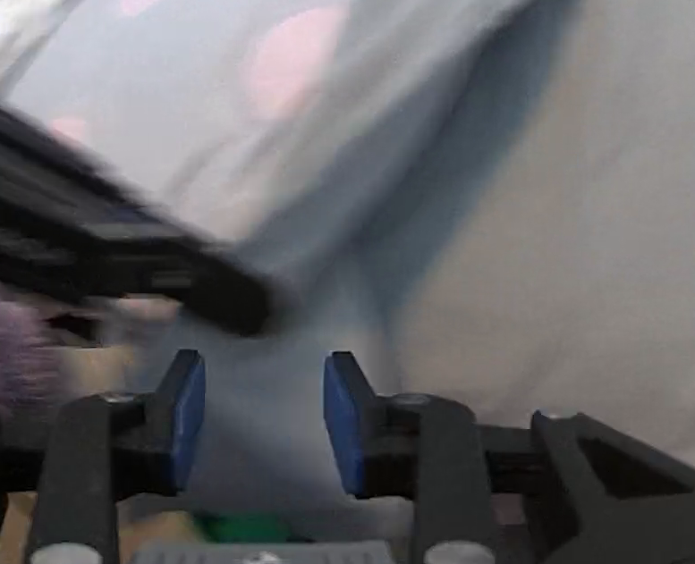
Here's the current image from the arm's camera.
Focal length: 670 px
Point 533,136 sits 21.9 centimeters from the camera.
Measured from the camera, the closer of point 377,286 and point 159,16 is point 377,286.
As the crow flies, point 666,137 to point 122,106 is 28.0 centimeters.
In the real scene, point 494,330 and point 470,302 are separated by 1.2 centimeters, point to point.
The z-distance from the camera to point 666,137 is 19.5 centimeters.
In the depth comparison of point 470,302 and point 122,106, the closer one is point 470,302.
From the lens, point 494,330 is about 20.7 centimeters away.
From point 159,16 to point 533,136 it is 24.8 centimeters.
